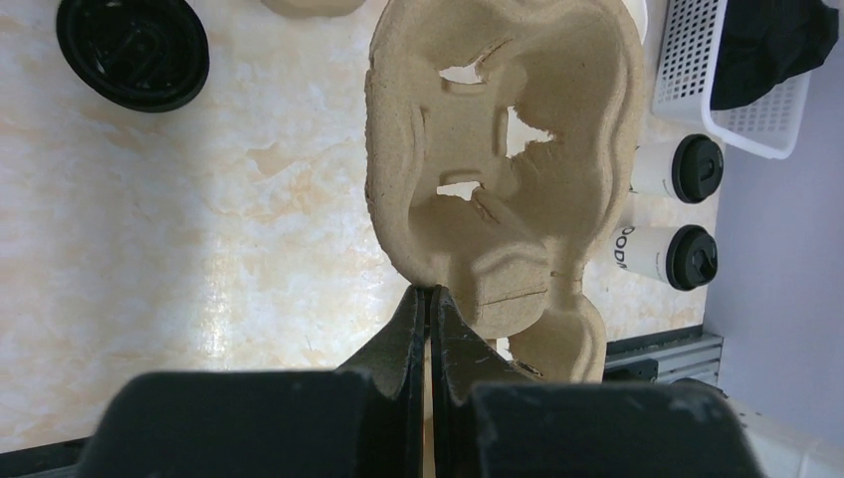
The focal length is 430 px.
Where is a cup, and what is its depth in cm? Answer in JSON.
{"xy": [669, 254], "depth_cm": 55.0}
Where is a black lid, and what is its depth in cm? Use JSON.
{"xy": [132, 42], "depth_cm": 31.1}
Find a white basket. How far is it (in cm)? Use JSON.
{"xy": [757, 126], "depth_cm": 70.3}
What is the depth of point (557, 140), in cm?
16.5
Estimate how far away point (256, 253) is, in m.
0.409
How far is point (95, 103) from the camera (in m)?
0.336
